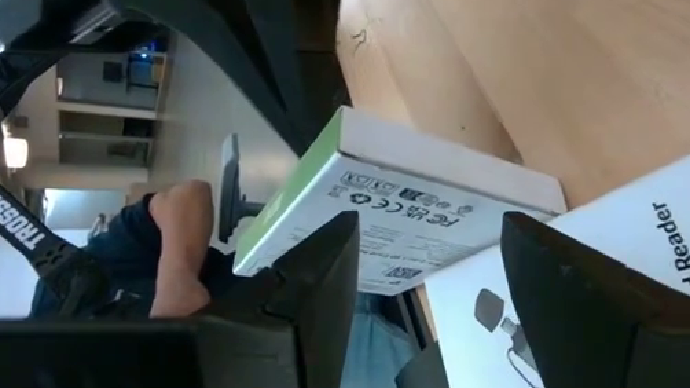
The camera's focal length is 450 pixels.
The distance from the gripper fingertips to the box at [429, 190] is what? Answer: 2.1 cm.
